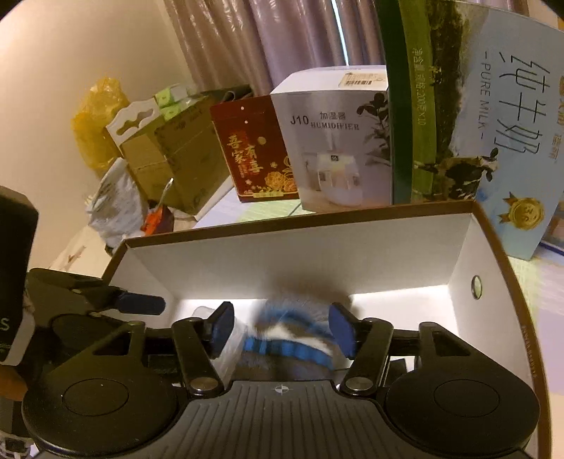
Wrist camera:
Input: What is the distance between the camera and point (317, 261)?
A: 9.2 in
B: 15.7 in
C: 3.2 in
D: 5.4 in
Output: A
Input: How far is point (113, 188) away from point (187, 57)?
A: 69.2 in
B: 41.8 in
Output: B
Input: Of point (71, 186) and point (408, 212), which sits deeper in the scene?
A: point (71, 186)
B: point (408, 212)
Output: A
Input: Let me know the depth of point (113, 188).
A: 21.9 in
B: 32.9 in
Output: B
